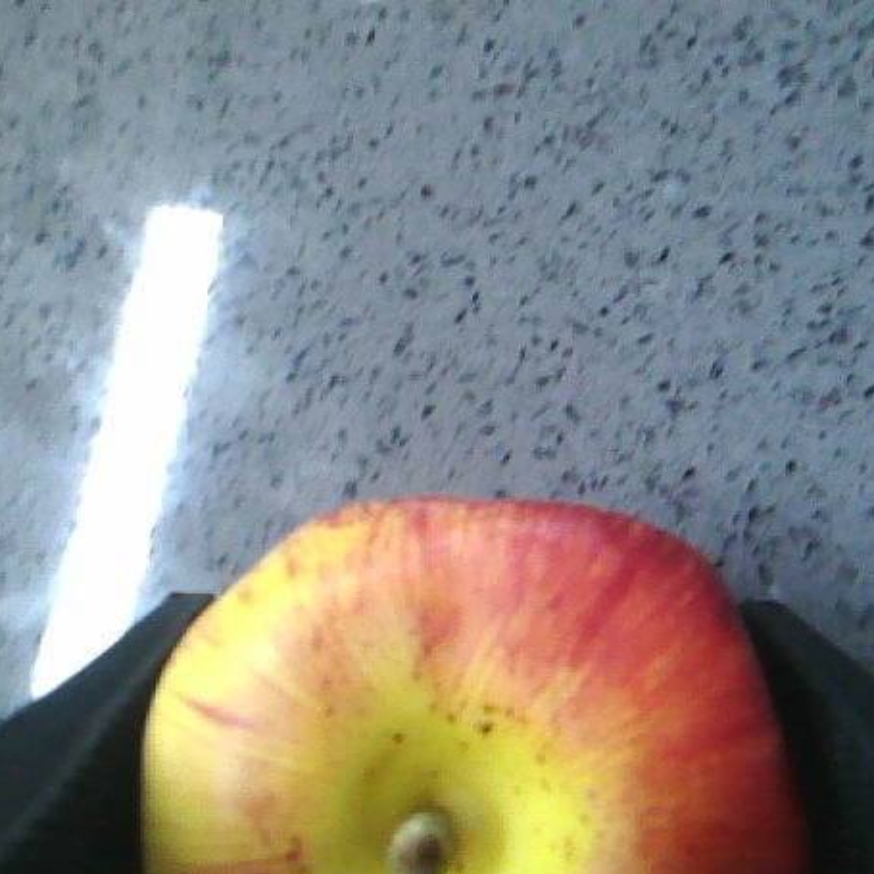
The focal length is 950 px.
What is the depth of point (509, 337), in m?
0.16
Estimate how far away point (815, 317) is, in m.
0.15
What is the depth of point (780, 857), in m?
0.09
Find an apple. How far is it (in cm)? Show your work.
Pixel: (460, 709)
Opposite edges: (152, 709), (771, 709)
Size in the image = 771 − 152 = 619 px
Actual size ≈ 6.2 cm
Depth = focal length × actual size / size in the image = 950 × 6.2 / 619 = 9.5 cm
